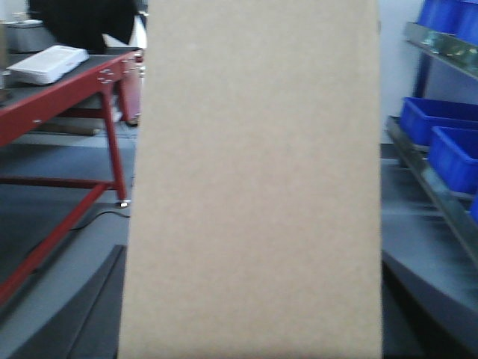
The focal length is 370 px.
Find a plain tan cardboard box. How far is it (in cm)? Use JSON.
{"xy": [254, 180], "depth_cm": 7.7}
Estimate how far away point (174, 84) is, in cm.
8.0
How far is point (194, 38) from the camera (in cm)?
8.1
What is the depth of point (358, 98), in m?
0.079
